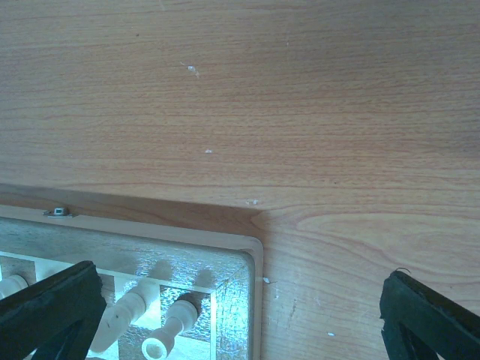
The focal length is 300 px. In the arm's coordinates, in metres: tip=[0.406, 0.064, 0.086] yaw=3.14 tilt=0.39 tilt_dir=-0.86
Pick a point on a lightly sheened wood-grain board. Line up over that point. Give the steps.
Lightly sheened wood-grain board: at (319, 127)
Spot straight below the gripper: (278, 220)
Gap right in the image ≈ 0.020 m
Gap up in the image ≈ 0.051 m
Image right, in the arm's axes = (cos(yaw), sin(yaw)) = (cos(3.14), sin(3.14)) = (-1.000, 0.002)
Image up, in the arm's axes = (-sin(yaw), cos(yaw)) = (-0.002, -1.000)
Move = gap right × image right + gap up × image up = 0.020 × (-1.000, 0.002) + 0.051 × (-0.002, -1.000) = (-0.020, -0.051) m
Goal = tip + move = (0.406, 0.064) + (-0.020, -0.051) = (0.386, 0.013) m
Distance to move = √((-0.020)² + (-0.051)²) = 0.055 m
Lined up to begin with (within 0.02 m)? 0.055 ≥ 0.02, so no
